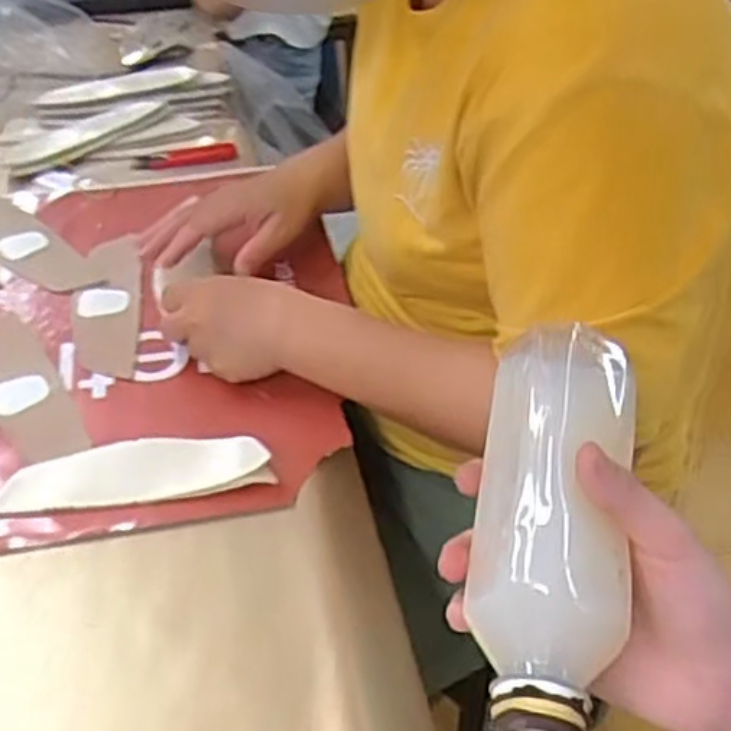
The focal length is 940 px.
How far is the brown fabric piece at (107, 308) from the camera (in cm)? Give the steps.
Edges: (121, 236), (118, 379)
True span ≈ 11.1 cm
Apparent span = sqrt((121 - 118)^2 + (379 - 236)^2) = 143 px
Distance from the camera = focal length * true span / apparent span = 940 * 11.1 / 143 = 73.0 cm
